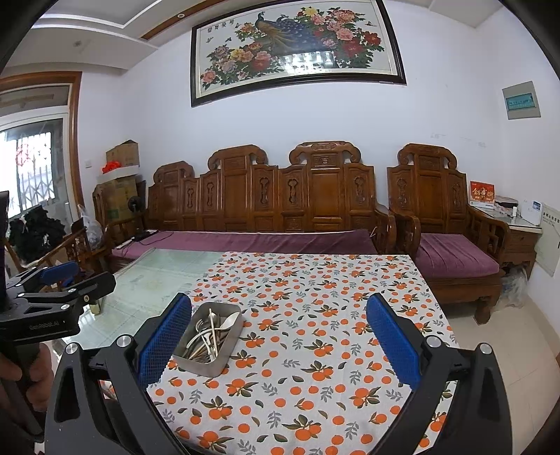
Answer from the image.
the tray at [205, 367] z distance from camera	14.4 inches
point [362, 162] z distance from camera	56.4 inches
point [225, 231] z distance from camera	68.6 inches
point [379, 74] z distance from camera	45.3 inches
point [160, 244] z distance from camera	61.1 inches
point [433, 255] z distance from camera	36.8 inches
